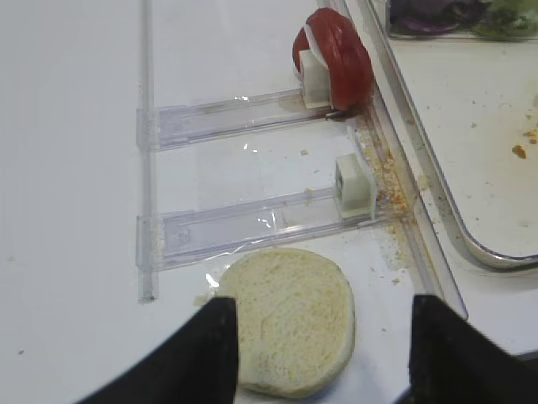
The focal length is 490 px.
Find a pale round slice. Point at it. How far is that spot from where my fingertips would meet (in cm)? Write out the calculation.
Where the fingertips would meet: pixel (325, 330), depth ~ 12.1 cm
Pale round slice: pixel (292, 294), depth ~ 28.3 cm
Forward = object depth - fingertip depth = 28.3 - 12.1 = 16.2 cm
Right of the fingertips ~ -1.8 cm
Down from the fingertips ~ 1.7 cm
Straight-line distance = sqrt(forward**2 + right**2 + down**2) = sqrt(16.2**2 + (-1.8)**2 + 1.7**2) = 16.4 cm
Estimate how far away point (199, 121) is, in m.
0.383
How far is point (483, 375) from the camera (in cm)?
7.9
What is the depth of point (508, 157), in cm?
34.8
